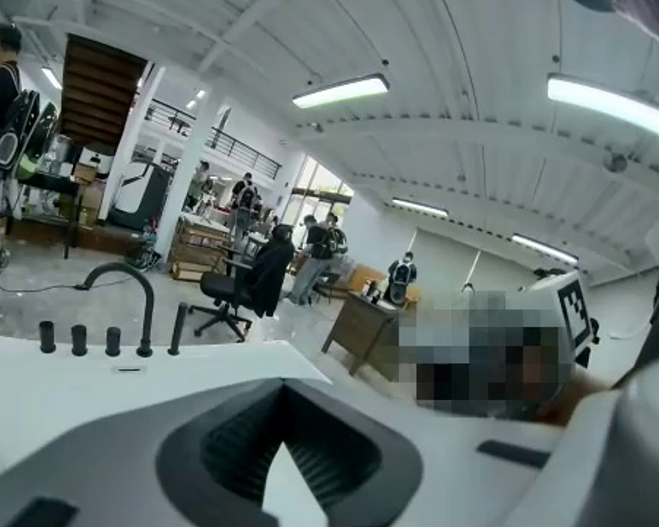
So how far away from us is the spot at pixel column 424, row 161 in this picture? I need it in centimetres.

The camera is 320.7 centimetres from the spot at pixel column 424, row 161.

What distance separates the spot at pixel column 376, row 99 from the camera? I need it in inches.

Looks like 87.7 inches.

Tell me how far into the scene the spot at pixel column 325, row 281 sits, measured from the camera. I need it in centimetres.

Somewhere near 429.5 centimetres.

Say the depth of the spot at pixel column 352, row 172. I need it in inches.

Around 188.9 inches.

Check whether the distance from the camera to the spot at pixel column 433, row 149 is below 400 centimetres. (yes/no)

Yes.

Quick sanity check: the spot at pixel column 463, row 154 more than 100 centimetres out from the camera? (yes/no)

Yes.

